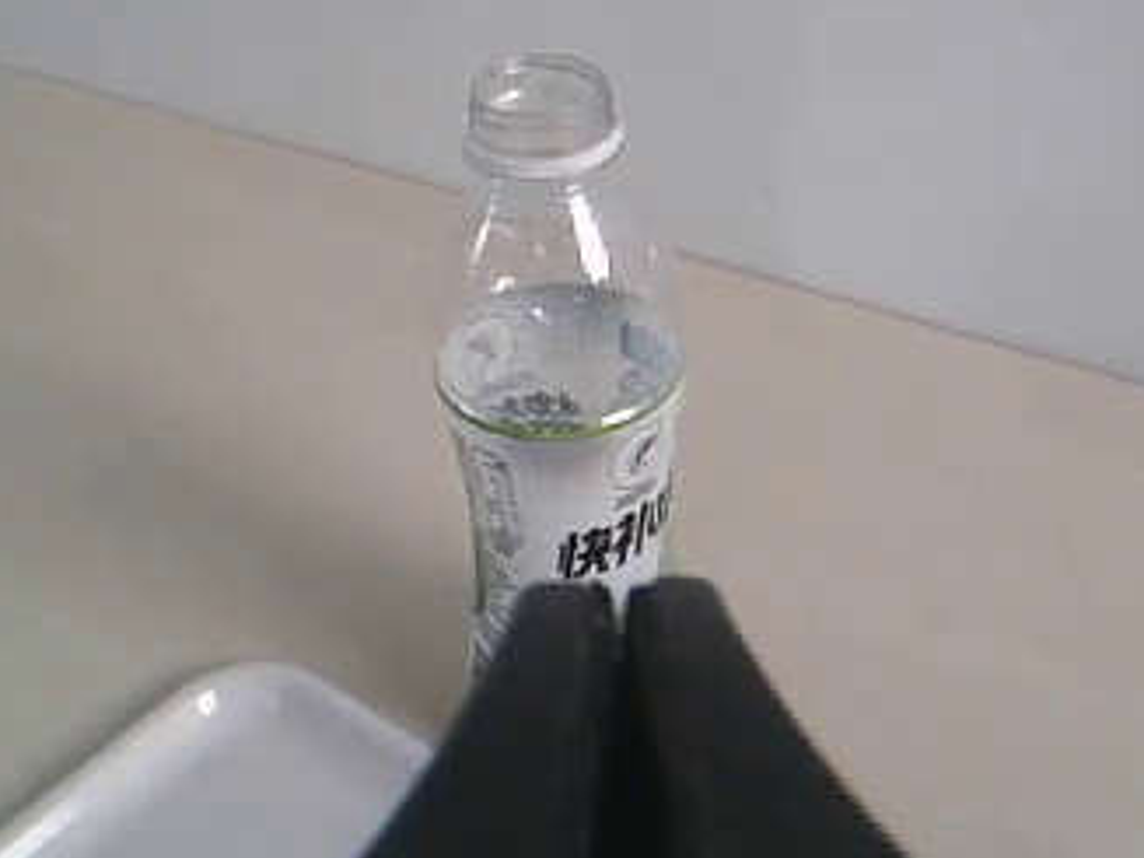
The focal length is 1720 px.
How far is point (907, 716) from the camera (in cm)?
54.7
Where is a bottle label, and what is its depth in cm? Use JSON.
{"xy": [568, 509], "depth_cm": 46.0}
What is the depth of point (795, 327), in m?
0.730
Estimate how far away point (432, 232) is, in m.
0.805
